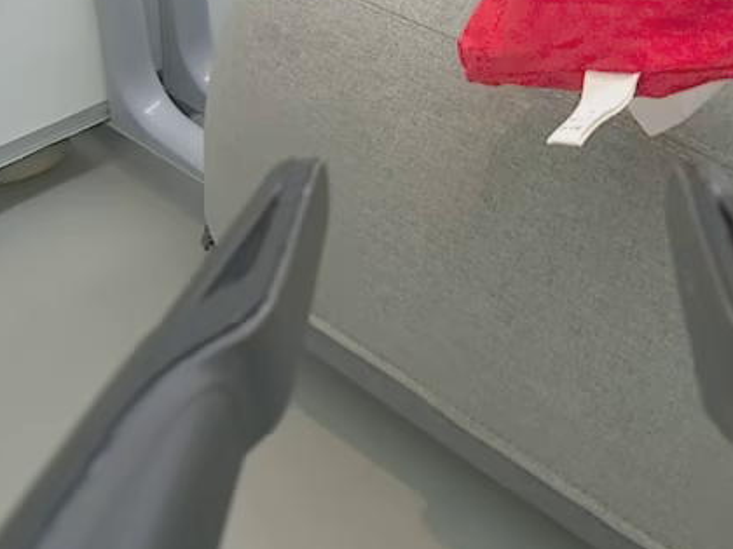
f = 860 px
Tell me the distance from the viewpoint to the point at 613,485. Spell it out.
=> Forty-six centimetres.
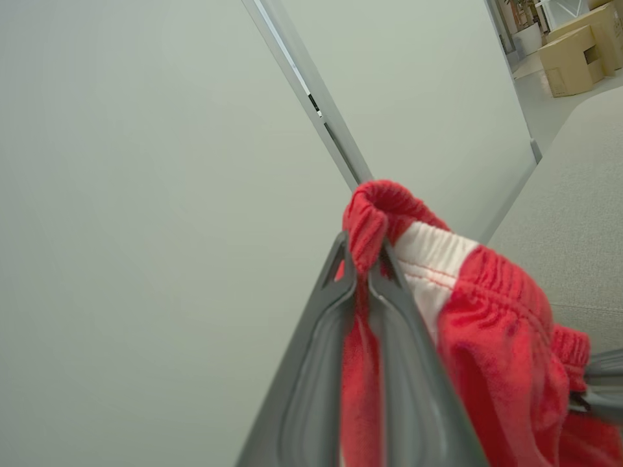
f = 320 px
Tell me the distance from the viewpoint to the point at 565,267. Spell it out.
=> Forty-seven centimetres.
